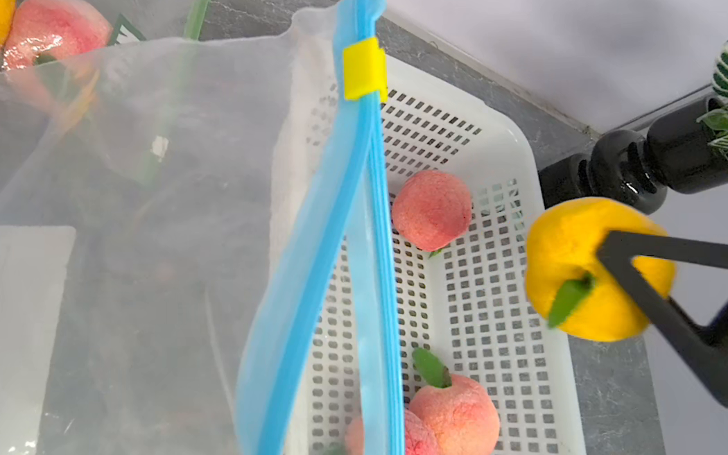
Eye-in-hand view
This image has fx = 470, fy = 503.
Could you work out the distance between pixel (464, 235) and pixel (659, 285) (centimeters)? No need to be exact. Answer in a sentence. It comes to 25 centimetres.
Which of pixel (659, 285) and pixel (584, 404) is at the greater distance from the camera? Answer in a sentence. My answer is pixel (584, 404).
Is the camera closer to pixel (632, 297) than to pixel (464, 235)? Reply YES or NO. YES
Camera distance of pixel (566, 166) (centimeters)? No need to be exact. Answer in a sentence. That's 68 centimetres.
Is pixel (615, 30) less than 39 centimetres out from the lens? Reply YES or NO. NO
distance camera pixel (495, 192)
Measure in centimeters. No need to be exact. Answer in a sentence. That's 49 centimetres.
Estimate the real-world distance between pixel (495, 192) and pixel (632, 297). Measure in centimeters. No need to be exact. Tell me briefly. About 26 centimetres, straight-line.
